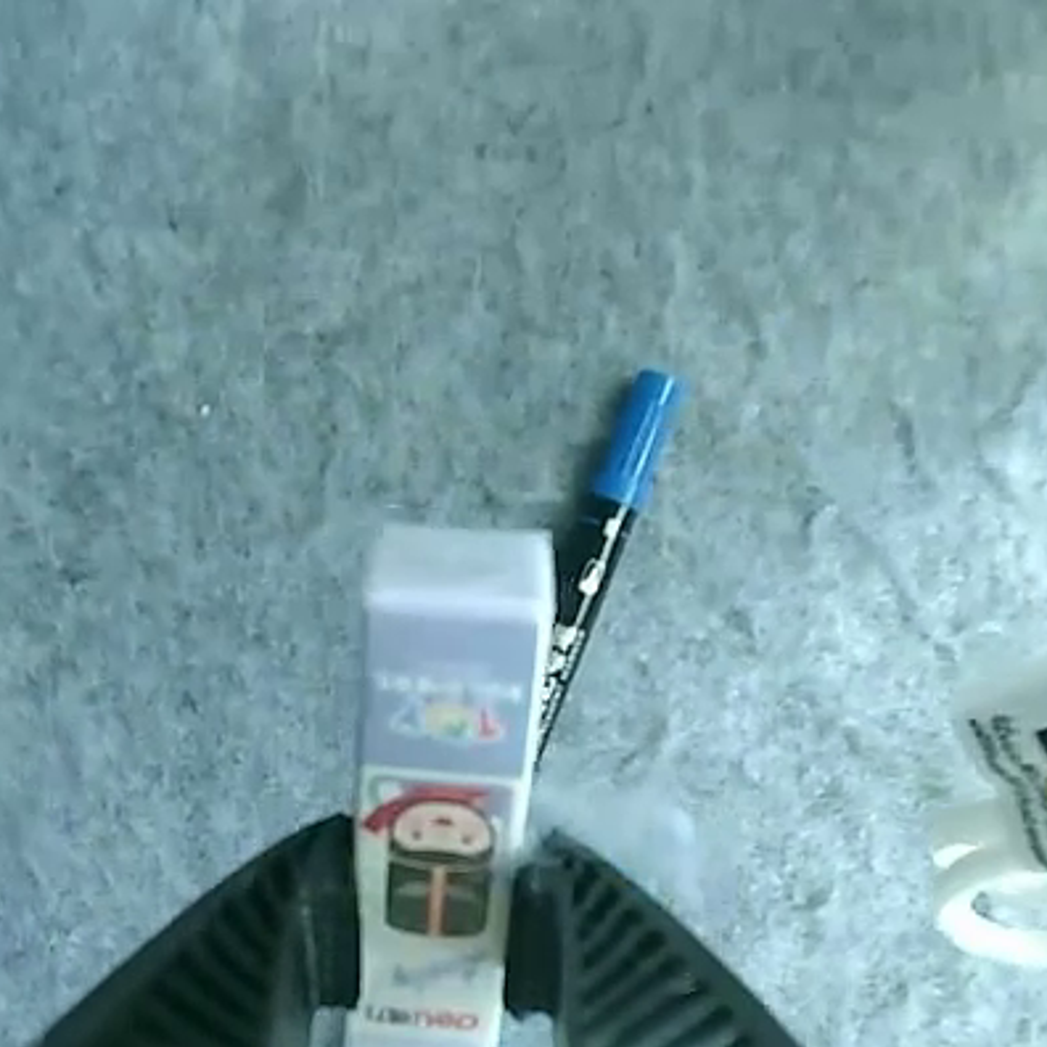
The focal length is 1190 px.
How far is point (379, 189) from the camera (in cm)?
20.9
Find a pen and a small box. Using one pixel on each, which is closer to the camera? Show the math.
Pen: pixel (588, 553), depth ≈ 21.8 cm
Small box: pixel (458, 601), depth ≈ 10.2 cm
Compare the depths: 10.2 < 21.8
Closer to the camera: small box
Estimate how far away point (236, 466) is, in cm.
20.9
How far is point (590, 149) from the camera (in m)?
0.22
